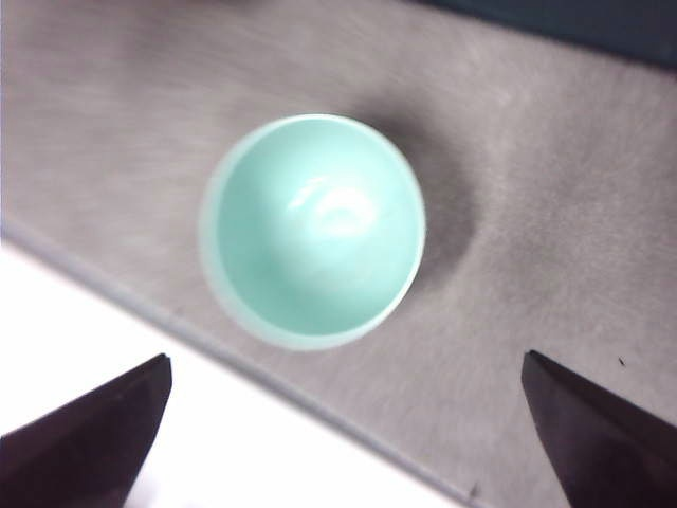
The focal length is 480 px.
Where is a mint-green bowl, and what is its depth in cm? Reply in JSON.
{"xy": [313, 217], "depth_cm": 30.3}
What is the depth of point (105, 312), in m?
0.353
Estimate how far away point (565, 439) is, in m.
0.102
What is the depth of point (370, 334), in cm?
29.1
